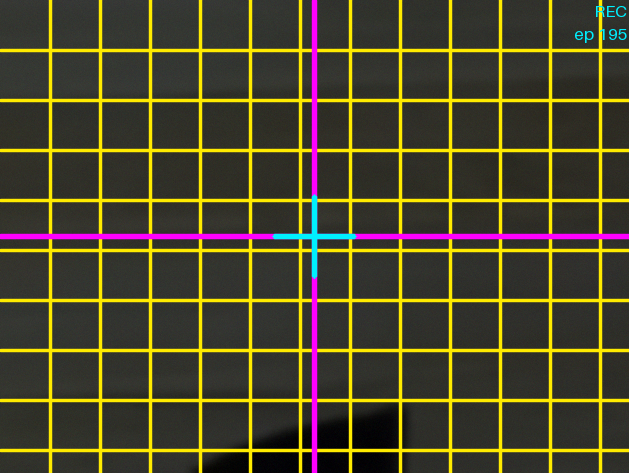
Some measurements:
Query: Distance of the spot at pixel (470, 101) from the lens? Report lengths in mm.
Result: 626 mm
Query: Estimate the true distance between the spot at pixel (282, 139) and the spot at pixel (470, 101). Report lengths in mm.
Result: 104 mm
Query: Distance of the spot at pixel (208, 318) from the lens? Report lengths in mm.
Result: 567 mm
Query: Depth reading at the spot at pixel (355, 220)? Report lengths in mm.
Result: 591 mm
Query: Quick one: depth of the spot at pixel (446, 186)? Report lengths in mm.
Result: 598 mm
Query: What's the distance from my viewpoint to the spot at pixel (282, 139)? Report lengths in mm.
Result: 625 mm
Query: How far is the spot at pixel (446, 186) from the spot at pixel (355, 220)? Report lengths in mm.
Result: 52 mm
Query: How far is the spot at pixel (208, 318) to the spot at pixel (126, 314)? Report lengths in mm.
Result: 41 mm
